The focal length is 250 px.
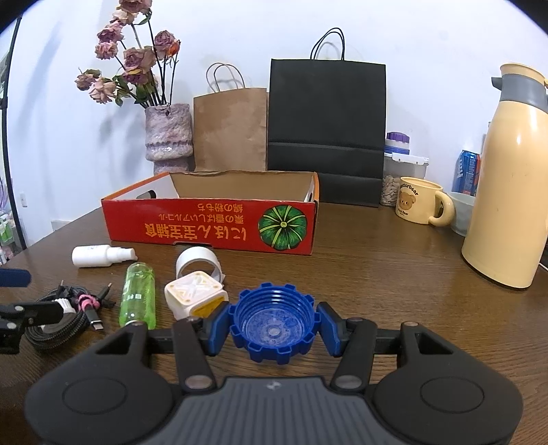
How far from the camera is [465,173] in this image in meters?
0.506

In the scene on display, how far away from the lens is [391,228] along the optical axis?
41.9cm

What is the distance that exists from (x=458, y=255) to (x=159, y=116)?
2.298ft

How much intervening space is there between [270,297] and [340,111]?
471 millimetres

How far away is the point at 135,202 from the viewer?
319 millimetres

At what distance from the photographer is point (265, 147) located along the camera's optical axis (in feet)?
1.895

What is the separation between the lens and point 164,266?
0.294 m

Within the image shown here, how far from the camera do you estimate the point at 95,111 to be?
673 mm

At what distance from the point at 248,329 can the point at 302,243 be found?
19.7cm

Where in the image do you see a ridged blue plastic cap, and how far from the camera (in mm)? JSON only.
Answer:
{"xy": [272, 325], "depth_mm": 133}

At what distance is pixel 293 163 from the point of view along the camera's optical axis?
536 mm

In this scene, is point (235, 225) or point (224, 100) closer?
point (235, 225)

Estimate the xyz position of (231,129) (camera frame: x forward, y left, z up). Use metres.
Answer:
(0.572, 0.107, 0.288)

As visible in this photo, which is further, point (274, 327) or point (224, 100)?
point (224, 100)

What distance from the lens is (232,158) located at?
59.5 centimetres

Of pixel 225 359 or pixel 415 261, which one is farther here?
pixel 415 261

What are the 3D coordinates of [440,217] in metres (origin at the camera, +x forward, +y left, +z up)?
(0.410, -0.314, 0.055)

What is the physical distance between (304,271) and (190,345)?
0.225 m
